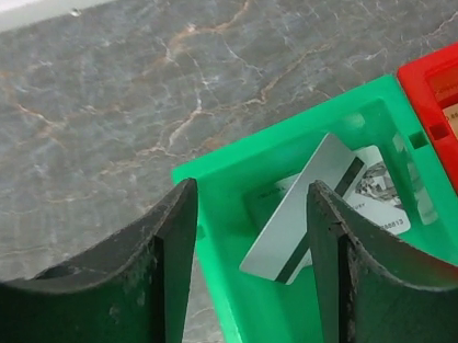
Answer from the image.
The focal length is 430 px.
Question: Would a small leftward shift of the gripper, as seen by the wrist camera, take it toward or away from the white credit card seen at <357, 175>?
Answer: away from

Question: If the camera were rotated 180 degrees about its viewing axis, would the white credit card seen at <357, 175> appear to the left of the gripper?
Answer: yes

